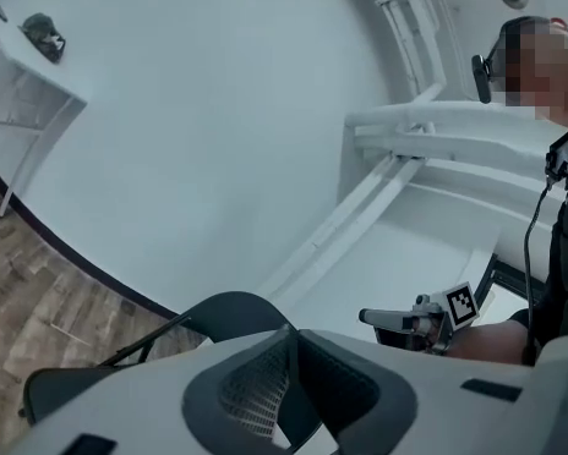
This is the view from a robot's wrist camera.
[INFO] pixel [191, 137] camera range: 38 inches
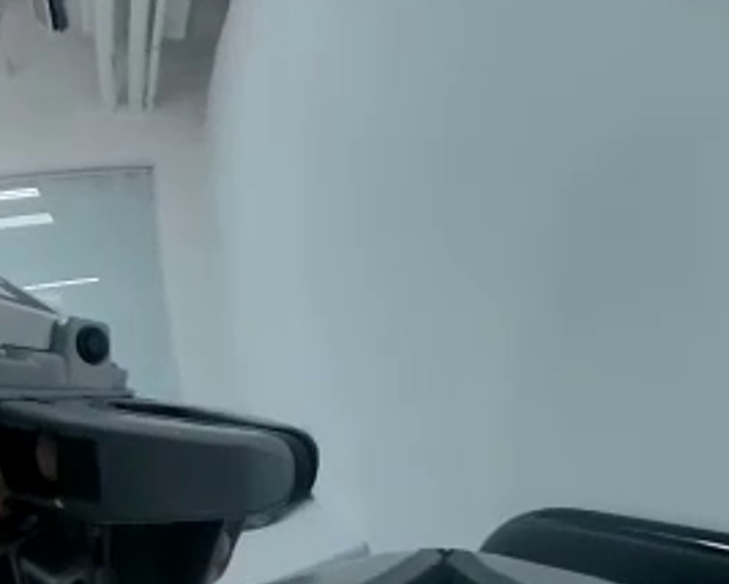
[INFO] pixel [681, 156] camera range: 8 inches
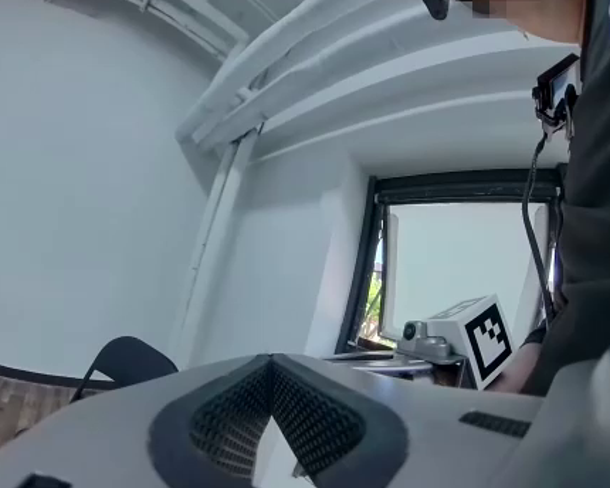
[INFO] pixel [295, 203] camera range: 47 inches
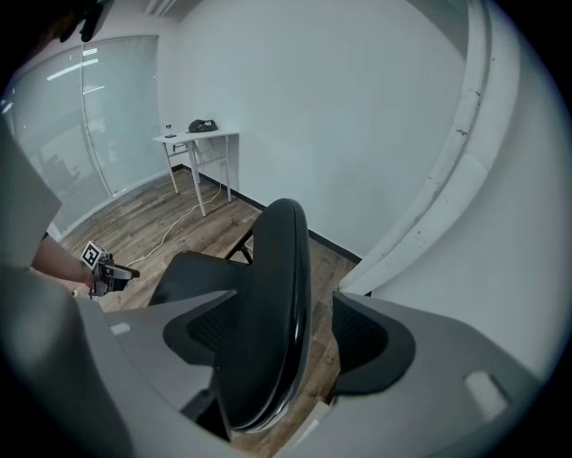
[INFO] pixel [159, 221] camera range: 47 inches
